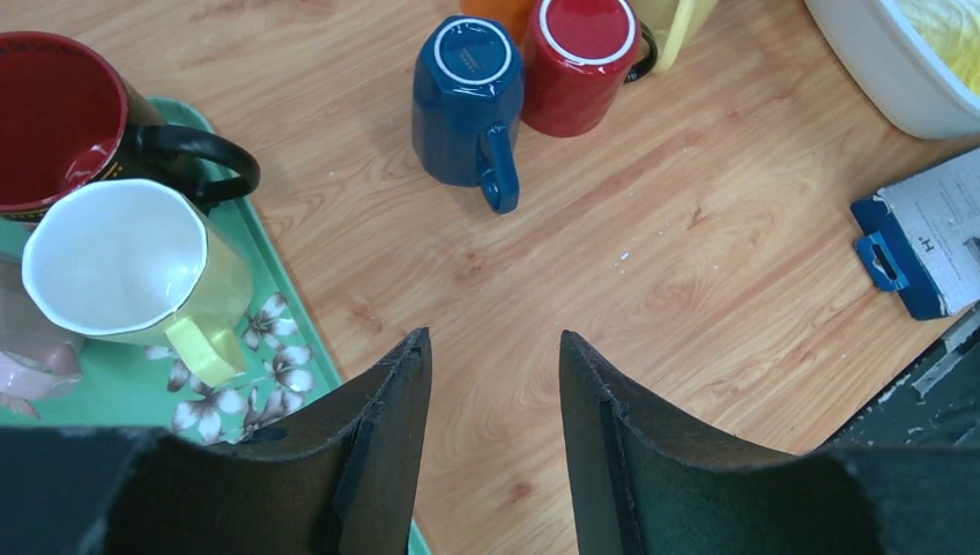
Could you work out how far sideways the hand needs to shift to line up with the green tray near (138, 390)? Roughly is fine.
left: 24 centimeters

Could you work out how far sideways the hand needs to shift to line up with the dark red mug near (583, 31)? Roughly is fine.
right: 6 centimeters

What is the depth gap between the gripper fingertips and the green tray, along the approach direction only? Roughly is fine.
7 centimeters

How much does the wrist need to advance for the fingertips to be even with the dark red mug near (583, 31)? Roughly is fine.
28 centimeters

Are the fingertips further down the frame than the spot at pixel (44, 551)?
no

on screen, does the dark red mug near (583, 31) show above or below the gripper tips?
above

